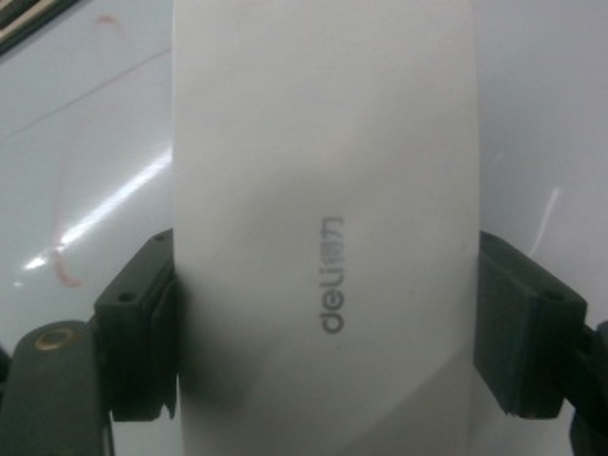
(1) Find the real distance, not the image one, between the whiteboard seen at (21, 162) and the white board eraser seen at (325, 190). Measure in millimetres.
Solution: 77
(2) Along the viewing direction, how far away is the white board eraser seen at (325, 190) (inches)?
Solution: 3.3
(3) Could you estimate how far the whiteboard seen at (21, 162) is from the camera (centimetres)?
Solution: 9.9
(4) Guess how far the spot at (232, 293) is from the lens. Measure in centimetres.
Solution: 8.3
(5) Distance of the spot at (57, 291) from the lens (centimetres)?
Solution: 10.3
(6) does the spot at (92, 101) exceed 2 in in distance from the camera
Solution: Yes
